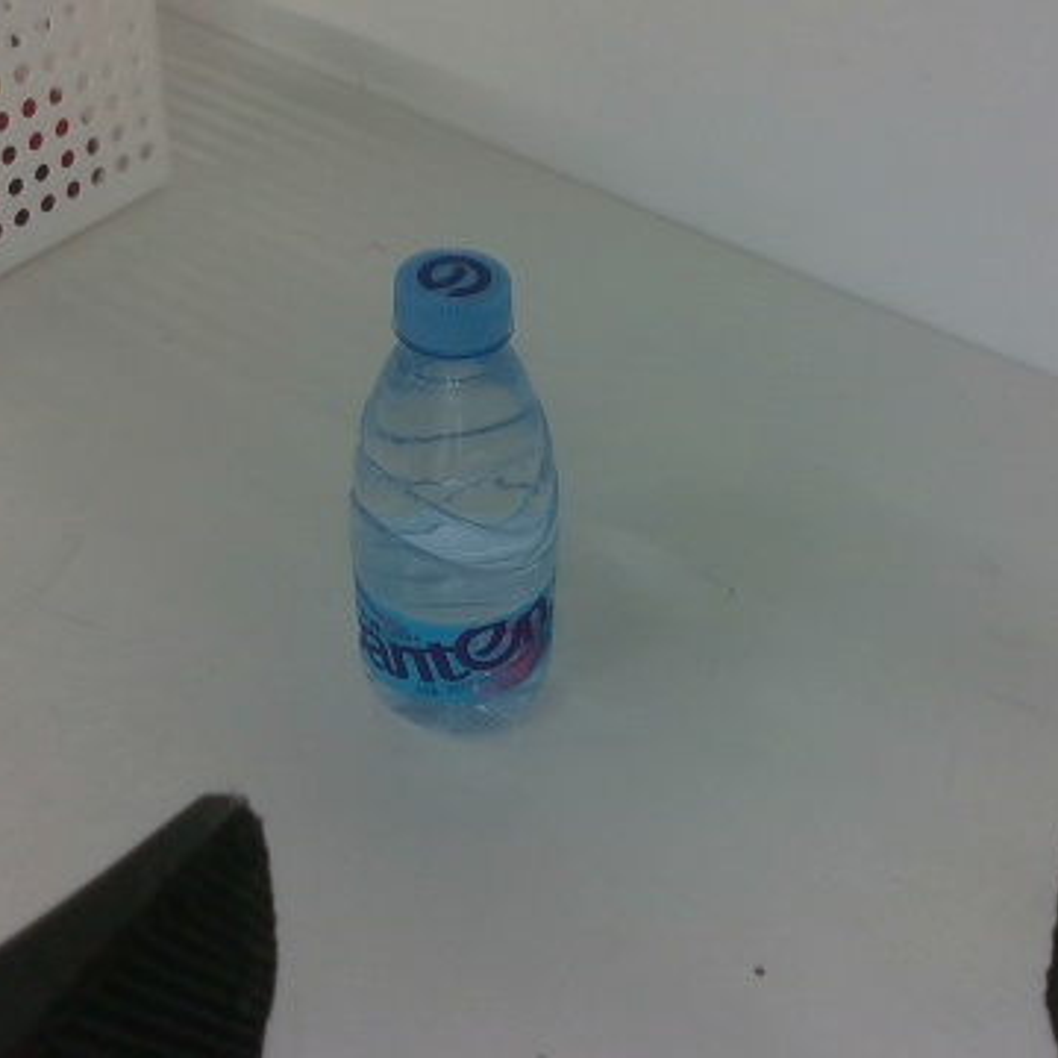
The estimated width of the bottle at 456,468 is 6.1 cm.
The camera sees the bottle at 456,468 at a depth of 38.1 cm.
